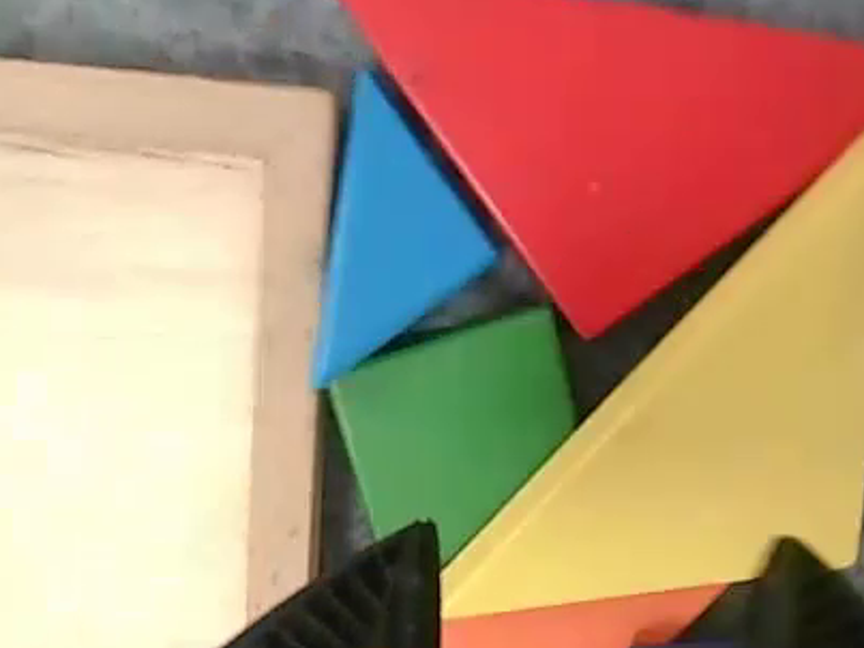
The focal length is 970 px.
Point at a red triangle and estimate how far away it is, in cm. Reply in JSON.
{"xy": [629, 136], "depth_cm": 14.5}
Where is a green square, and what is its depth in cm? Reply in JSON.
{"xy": [453, 417], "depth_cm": 15.1}
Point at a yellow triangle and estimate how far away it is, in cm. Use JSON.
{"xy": [730, 447], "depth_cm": 14.8}
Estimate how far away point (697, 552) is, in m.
0.153
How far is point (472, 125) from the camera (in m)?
0.145
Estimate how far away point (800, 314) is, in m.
0.143
